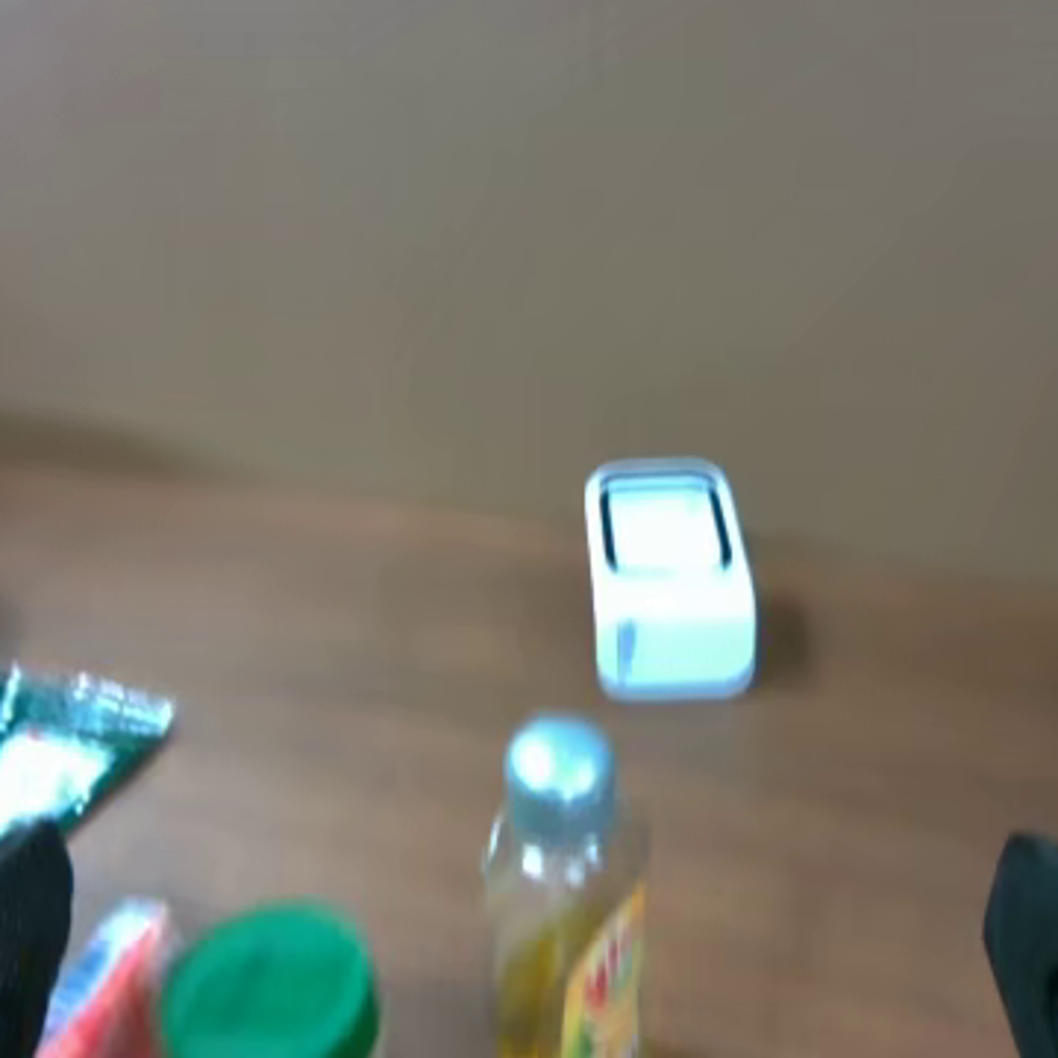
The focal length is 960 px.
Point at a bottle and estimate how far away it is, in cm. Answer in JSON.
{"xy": [568, 850], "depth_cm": 26.2}
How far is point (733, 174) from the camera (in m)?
0.560
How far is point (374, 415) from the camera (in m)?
0.734
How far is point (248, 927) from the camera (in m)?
0.307
